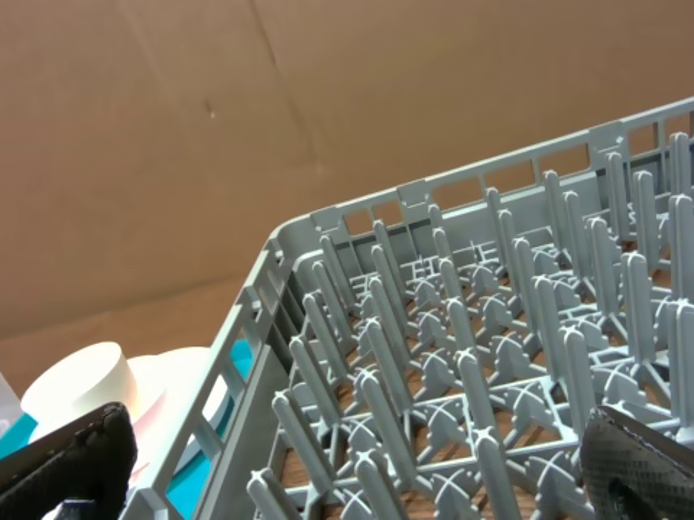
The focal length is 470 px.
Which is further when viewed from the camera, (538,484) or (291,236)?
(291,236)

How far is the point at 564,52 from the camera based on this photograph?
0.494 meters

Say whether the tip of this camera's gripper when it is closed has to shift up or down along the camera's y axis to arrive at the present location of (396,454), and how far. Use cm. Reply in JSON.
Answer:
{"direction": "down", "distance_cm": 7.7}

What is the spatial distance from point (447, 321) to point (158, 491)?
0.266m

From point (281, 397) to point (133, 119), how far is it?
0.490m

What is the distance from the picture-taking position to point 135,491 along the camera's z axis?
8.76 inches

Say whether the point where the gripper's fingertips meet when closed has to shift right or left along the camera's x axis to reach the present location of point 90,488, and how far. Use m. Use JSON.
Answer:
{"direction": "left", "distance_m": 0.046}

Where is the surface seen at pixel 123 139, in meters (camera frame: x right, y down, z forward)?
(-0.294, -0.159, 0.619)

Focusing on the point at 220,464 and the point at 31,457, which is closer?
the point at 31,457

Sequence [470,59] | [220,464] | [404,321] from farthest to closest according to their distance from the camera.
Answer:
[470,59] > [404,321] > [220,464]

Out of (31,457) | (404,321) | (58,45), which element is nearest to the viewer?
(31,457)

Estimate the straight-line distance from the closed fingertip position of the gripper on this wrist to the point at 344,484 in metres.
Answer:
0.214

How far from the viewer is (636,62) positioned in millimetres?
487

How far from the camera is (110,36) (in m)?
0.556

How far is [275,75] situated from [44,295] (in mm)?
552

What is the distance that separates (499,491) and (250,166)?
0.506 m

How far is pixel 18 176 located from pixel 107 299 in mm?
221

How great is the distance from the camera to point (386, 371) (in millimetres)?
309

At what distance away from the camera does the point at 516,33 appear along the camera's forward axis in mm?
493

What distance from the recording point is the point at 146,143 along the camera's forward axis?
2.027ft

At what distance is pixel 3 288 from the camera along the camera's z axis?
2.601 ft

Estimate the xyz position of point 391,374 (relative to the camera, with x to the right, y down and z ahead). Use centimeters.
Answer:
(2.9, 7.6, 31.0)

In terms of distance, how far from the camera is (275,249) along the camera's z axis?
472 millimetres

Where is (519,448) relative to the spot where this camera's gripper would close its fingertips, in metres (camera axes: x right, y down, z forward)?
(0.096, 0.072, 0.168)

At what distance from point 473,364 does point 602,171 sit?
0.304 metres

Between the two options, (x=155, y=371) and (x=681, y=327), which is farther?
(x=155, y=371)

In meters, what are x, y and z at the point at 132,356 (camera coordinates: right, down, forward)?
(-0.269, 0.120, 0.591)
